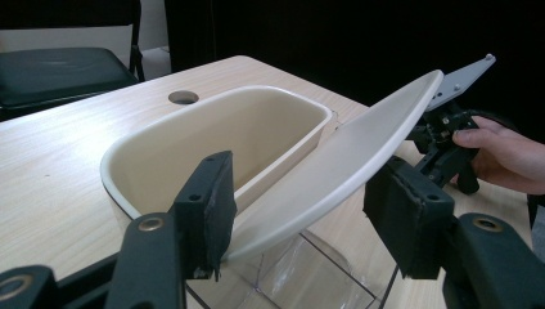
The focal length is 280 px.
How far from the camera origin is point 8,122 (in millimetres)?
356

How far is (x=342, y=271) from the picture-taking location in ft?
0.873

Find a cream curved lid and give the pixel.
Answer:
[347,155]

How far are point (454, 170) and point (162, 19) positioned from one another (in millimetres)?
2029

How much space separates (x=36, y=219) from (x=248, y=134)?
216 mm

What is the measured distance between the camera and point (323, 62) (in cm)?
97.0

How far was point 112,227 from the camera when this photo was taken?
0.869ft

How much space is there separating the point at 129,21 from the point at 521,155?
3.588ft

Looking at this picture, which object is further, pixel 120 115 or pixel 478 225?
pixel 120 115

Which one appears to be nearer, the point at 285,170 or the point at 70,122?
the point at 285,170

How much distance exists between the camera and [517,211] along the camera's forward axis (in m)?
0.377

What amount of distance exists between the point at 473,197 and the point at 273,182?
35.8 cm

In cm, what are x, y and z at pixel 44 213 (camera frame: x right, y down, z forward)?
(-21.9, 5.6, 26.5)

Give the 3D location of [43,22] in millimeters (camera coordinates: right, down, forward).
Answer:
(-653, -376, 788)

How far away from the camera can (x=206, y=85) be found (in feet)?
1.714

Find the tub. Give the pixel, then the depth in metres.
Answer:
(212,138), 0.213 metres

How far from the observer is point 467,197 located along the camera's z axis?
38.3cm

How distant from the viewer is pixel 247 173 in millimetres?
258

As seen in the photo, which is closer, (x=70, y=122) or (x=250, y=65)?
(x=70, y=122)
